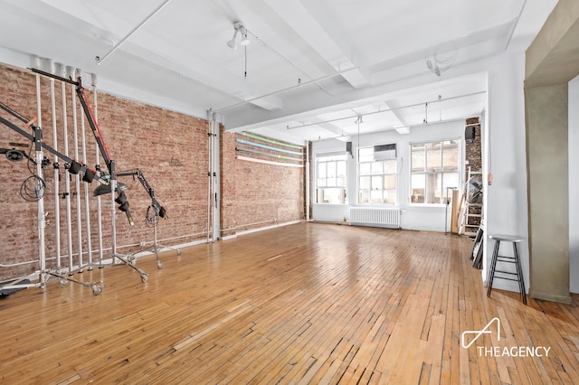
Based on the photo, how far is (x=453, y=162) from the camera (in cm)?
827

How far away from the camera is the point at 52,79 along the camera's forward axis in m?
4.11

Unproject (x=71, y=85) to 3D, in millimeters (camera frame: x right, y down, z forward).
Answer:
(-3951, -1939, 4500)

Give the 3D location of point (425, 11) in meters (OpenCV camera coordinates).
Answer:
(1.67, -2.23, 3.06)

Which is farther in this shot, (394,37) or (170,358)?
(394,37)

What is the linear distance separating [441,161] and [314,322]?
26.1 feet

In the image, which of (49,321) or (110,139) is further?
(110,139)

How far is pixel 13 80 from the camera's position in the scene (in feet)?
12.9

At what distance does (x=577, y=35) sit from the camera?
2277mm

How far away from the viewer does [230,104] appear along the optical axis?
6.45m

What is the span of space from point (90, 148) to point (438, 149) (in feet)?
31.7

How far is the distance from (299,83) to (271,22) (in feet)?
5.72

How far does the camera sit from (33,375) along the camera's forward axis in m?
1.94

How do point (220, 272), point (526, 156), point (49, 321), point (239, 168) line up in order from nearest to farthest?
point (49, 321), point (526, 156), point (220, 272), point (239, 168)

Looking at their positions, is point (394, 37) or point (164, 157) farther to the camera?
point (164, 157)

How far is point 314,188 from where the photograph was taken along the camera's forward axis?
11273 mm

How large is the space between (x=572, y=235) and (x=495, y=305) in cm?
146

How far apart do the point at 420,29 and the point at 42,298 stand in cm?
630

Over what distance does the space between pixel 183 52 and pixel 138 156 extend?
8.79 ft

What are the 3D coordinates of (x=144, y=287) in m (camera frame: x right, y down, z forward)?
(-2.17, 1.42, 3.71)

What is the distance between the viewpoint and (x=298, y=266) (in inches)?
184

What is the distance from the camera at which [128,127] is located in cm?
535

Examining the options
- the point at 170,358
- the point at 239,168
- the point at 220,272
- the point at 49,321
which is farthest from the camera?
the point at 239,168
